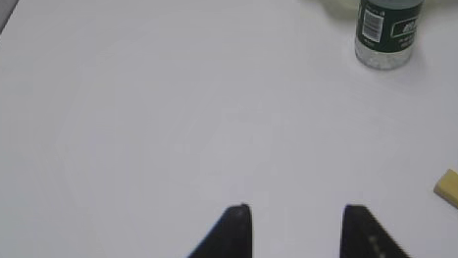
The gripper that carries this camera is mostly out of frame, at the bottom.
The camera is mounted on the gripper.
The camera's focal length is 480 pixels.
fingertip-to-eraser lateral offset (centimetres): 13.1 right
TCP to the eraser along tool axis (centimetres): 24.1
